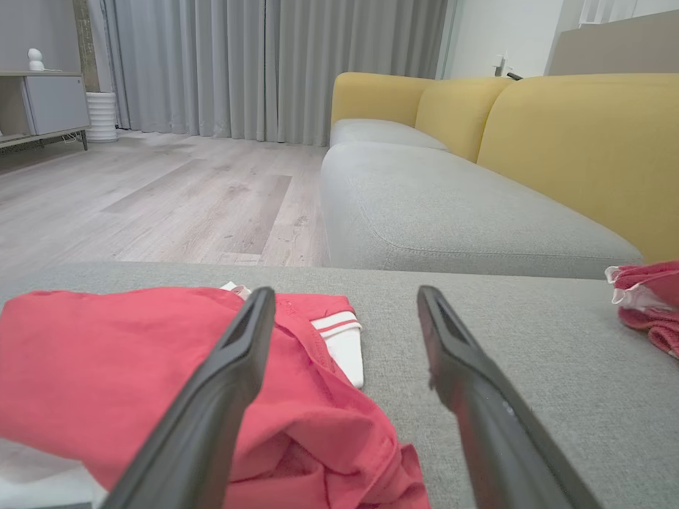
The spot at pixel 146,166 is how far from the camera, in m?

2.199

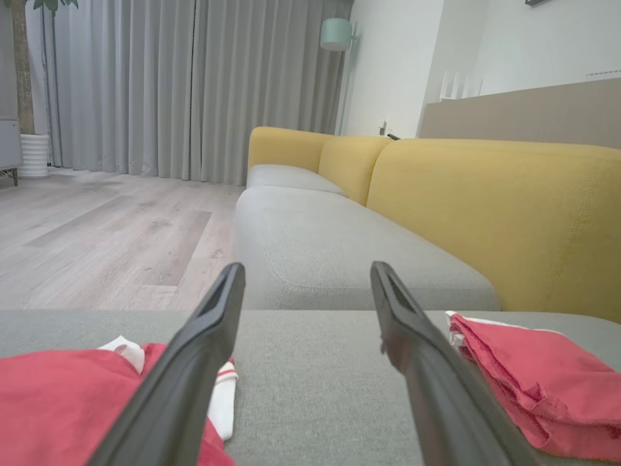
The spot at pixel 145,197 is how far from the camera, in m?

2.428

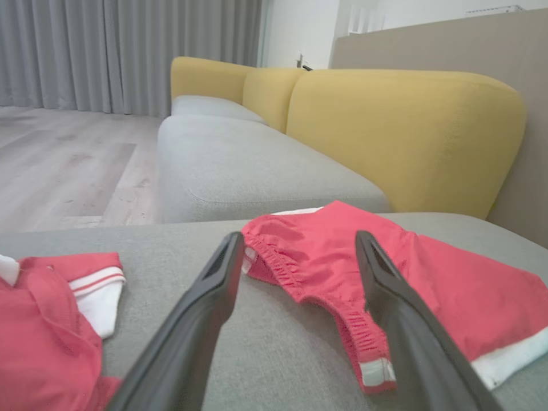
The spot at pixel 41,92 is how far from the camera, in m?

2.896

